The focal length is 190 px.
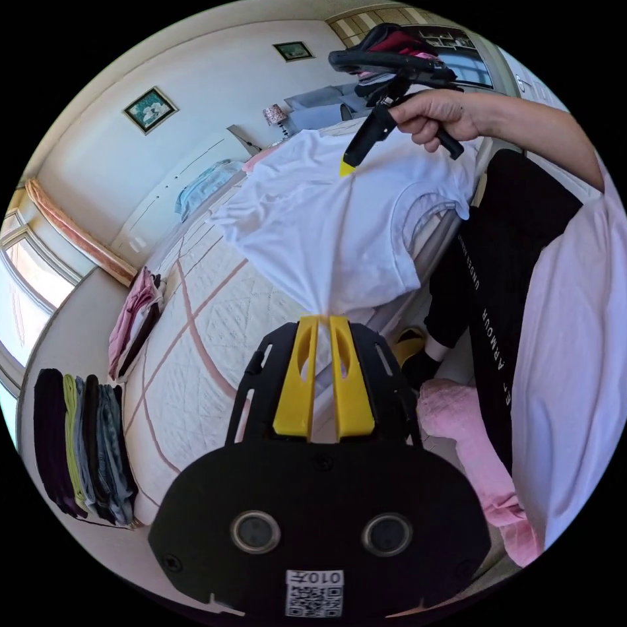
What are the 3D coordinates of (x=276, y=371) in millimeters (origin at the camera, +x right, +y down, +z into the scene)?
(-17, 27, 83)

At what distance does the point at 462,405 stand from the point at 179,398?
1.713ft

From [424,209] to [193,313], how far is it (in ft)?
1.468

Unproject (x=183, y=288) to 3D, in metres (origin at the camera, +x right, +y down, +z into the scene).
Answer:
(-0.330, -0.065, 0.401)

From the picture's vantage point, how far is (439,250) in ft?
0.986

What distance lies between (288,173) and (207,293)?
43.5 cm

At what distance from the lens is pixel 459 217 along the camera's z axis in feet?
1.018

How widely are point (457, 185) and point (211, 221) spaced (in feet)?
2.689

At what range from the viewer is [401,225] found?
0.239 meters

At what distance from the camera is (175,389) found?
0.237 meters

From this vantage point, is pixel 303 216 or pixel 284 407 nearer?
pixel 284 407

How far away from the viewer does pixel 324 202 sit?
281mm

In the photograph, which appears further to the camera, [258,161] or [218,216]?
[258,161]

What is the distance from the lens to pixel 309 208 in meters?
0.290

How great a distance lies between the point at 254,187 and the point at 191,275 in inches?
16.90

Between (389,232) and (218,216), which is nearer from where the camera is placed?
(389,232)

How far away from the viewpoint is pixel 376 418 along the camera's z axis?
0.062m

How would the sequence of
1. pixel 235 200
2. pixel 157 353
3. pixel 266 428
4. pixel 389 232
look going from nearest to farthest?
pixel 266 428 → pixel 389 232 → pixel 157 353 → pixel 235 200

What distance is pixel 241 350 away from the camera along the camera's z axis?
0.718 feet

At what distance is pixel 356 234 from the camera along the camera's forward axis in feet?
0.765

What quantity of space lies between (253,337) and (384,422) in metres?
0.189

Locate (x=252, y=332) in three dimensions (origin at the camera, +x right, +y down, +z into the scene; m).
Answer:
(-0.076, 0.023, 0.224)

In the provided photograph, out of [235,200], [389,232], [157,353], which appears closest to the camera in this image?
[389,232]
